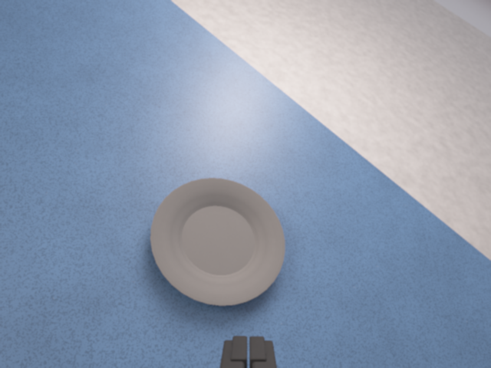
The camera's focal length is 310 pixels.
How far left or right should I steer the arm to line up with the surface at [466, 330]?
Answer:
10.6 inches right
Robot self-check: advance 4.7 inches in gripper direction; still short of the plate at pixel [217, 241]?
Answer:
Yep
The gripper must shift which way to line up with the plate at pixel [217, 241], left or right?
Answer:
Left
How far are the fingers' ends from the surface at [192, 200]?
Answer:
Roughly 9.3 inches
